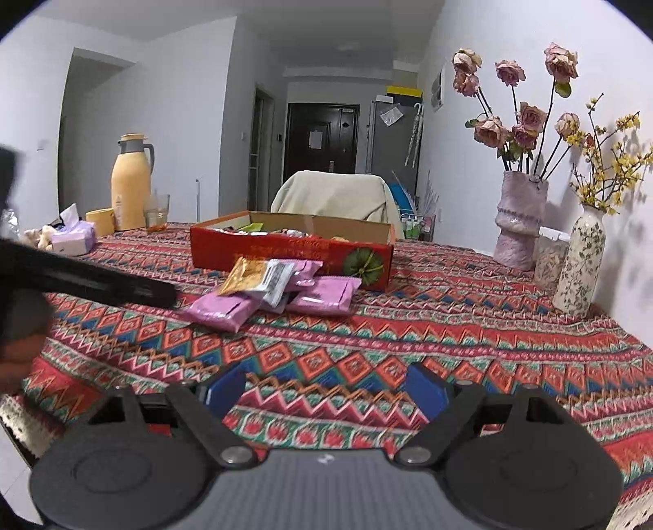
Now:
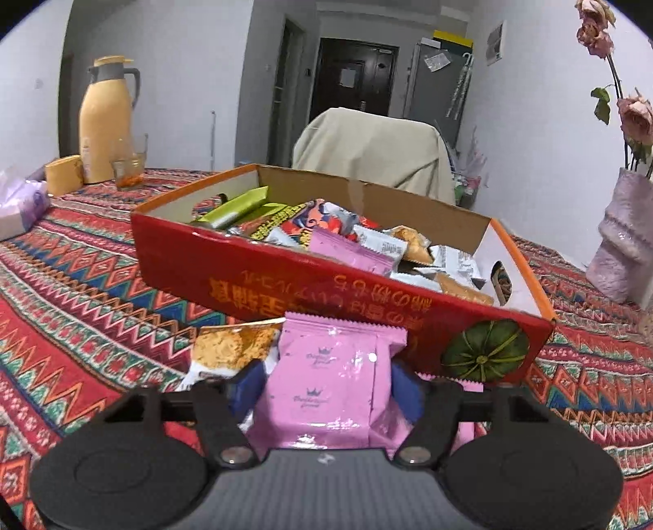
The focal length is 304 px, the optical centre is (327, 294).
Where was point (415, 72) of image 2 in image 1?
[373, 128]
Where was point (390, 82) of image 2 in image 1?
[355, 139]
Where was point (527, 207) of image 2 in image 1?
[469, 229]
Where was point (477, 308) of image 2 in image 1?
[351, 244]
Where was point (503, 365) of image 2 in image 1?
[373, 273]
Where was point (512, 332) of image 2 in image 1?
[370, 252]
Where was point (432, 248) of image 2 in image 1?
hidden
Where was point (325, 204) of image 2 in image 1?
[288, 230]
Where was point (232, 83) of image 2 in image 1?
[213, 153]
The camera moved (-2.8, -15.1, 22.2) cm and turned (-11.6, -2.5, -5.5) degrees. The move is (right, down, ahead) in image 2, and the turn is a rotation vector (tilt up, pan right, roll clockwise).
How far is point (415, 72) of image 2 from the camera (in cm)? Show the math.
Match in image 1: (373, 128)
Lens distortion: too large to triangulate
Depth by eye ≈ 213.3 cm
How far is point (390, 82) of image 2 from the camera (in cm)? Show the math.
Match in image 1: (355, 139)
Lens distortion: too large to triangulate
Depth by eye ≈ 356.5 cm
